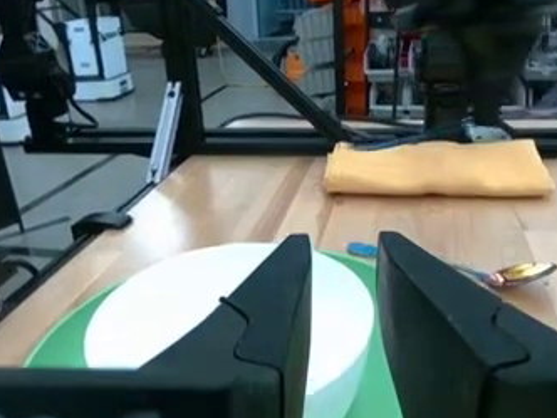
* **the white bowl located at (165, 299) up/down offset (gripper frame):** Down by 13.1 cm
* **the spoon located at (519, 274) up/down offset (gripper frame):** Down by 17.3 cm
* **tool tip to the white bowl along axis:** 17.4 cm
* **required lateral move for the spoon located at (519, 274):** Right
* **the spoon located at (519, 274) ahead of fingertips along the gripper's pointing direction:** 26.8 cm
